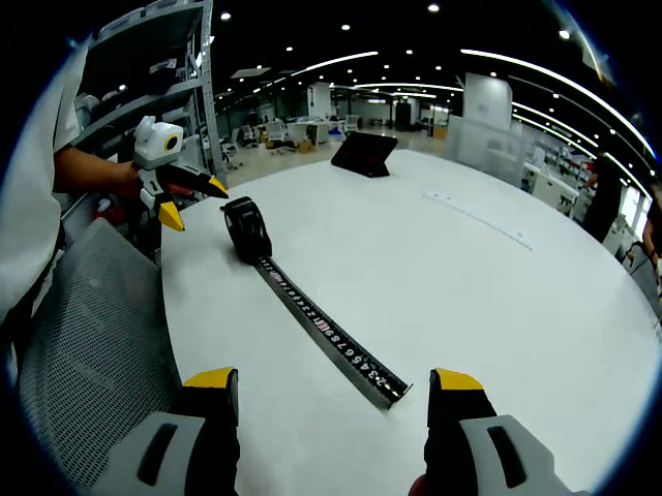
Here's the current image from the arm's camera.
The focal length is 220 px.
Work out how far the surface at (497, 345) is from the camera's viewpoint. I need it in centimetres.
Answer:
17.4 centimetres
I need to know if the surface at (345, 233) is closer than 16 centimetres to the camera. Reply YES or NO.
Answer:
NO
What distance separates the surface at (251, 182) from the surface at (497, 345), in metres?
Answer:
0.717 metres
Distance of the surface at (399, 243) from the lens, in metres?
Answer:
0.318 metres
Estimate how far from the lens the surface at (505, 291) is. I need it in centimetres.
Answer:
22.7 centimetres
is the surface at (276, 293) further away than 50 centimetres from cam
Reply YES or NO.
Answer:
NO
